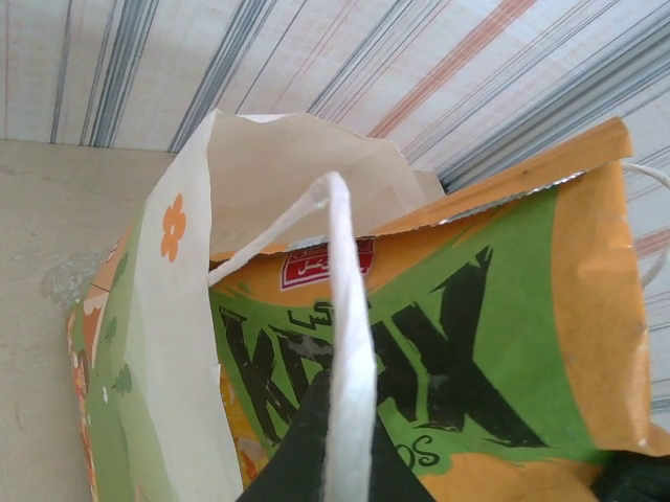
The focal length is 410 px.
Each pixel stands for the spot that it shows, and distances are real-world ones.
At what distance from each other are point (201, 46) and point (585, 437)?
1.237 ft

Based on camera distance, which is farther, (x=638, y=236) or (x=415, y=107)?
(x=638, y=236)

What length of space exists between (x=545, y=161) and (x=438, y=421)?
7.3cm

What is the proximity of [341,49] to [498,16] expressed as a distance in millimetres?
184

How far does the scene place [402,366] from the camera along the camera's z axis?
0.116m

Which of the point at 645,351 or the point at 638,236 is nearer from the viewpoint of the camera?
the point at 645,351

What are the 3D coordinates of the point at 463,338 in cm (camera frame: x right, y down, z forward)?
(3.4, 2.3, 10.4)

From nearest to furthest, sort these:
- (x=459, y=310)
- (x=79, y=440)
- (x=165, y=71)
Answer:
(x=459, y=310), (x=79, y=440), (x=165, y=71)

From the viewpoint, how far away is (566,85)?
63.7 cm

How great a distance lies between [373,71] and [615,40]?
376 millimetres

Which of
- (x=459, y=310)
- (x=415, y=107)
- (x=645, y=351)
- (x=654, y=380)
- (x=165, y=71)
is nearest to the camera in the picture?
(x=645, y=351)

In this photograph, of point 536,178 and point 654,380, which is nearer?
point 536,178

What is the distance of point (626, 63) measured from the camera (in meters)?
0.597

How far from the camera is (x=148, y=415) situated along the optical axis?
0.141 m

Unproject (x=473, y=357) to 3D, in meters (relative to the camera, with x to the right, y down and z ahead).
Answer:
(0.036, 0.028, 0.103)

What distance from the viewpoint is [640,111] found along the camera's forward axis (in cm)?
60.7

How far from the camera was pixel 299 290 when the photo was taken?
5.46 inches

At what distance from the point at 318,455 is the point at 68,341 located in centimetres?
30.7

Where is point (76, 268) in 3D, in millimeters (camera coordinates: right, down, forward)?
(-222, 17, 354)

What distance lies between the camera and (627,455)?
0.092m

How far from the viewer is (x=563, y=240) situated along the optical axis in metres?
0.089

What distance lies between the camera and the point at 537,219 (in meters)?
0.093

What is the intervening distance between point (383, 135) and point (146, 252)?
500mm
